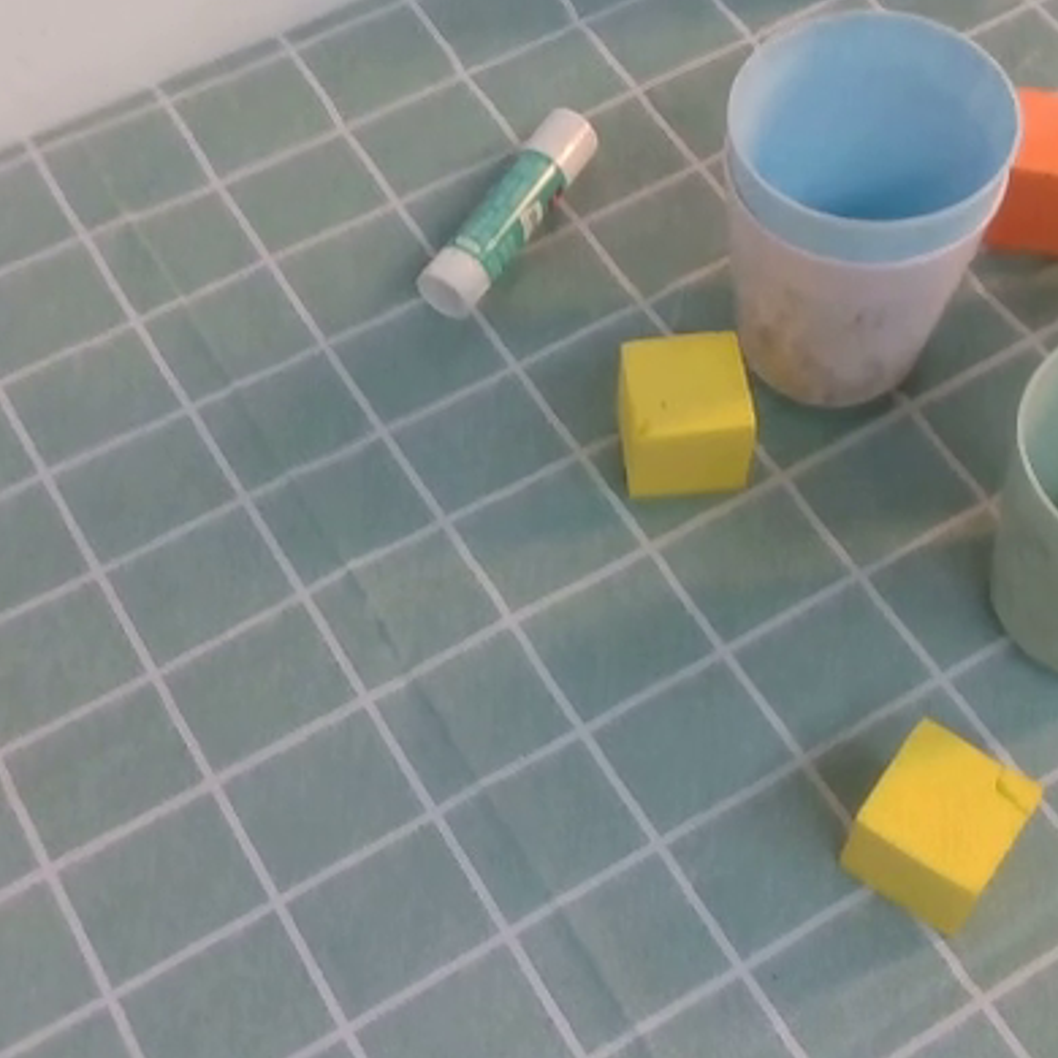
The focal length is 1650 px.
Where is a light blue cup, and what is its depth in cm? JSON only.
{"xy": [872, 136], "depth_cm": 48.5}
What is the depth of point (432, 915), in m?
0.44
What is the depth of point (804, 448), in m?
0.51
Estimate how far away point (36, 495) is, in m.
0.50
